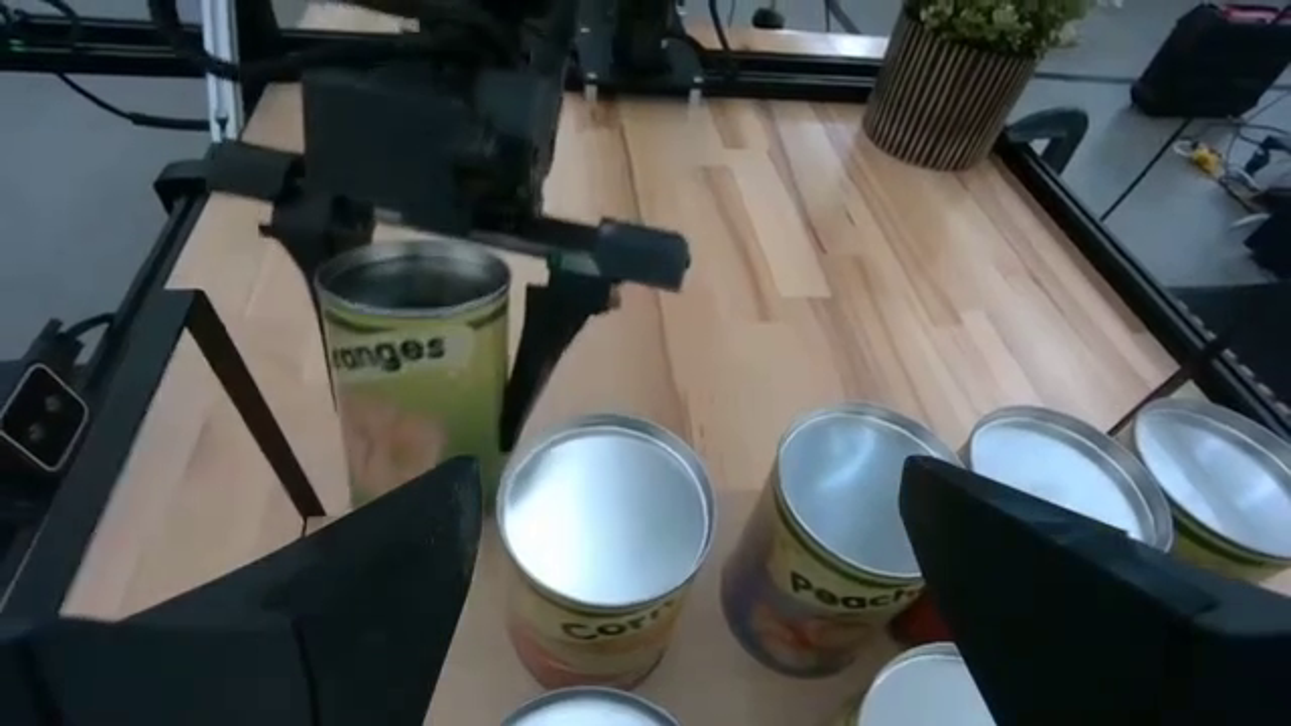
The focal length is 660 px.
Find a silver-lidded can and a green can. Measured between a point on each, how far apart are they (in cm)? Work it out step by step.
Silver-lidded can: pixel (1217, 460), depth: about 24.1 cm
Green can: pixel (410, 293), depth: about 24.0 cm
Difference across the image: about 30.5 cm
Depth difference = 24.1 - 24.0 = 0.1 cm
Total distance = sqrt(difference across the image^2 + depth difference^2) = sqrt(30.5^2 + 0.1^2) = 30.5 cm
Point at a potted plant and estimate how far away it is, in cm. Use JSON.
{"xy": [971, 43], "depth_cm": 54.7}
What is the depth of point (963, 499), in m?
0.090
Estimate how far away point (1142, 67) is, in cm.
300.0
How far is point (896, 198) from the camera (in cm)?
59.6
